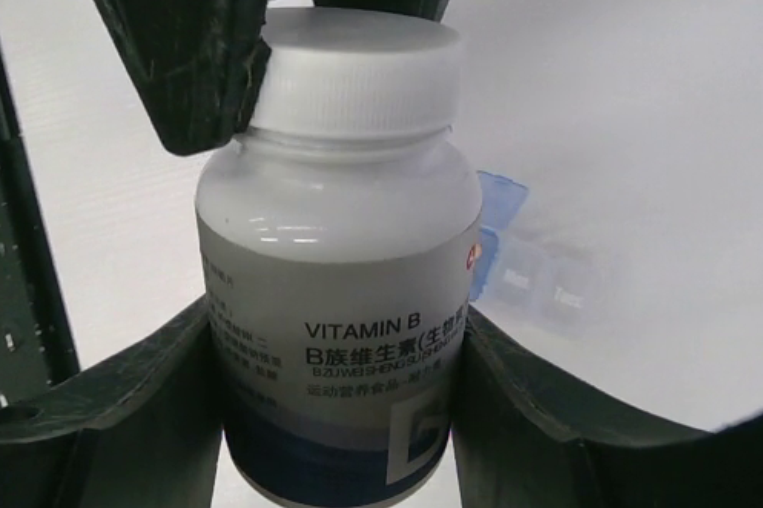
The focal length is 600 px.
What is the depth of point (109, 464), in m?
0.076
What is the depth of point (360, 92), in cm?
7.7
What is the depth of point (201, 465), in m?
0.118
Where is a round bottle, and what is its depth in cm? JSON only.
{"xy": [332, 254], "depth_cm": 8.3}
